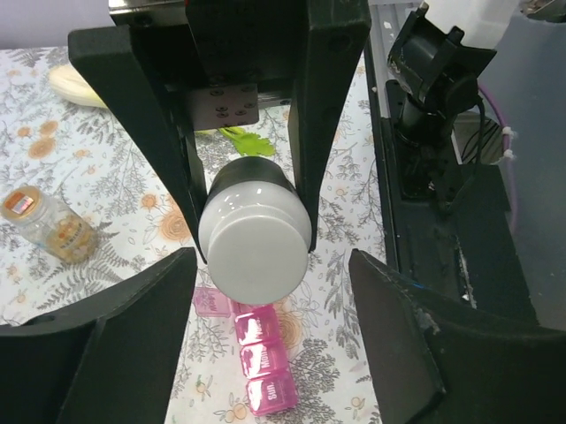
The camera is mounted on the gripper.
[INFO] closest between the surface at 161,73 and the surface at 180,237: the surface at 161,73
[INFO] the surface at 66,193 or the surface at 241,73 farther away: the surface at 66,193
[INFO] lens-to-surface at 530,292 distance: 0.331 m
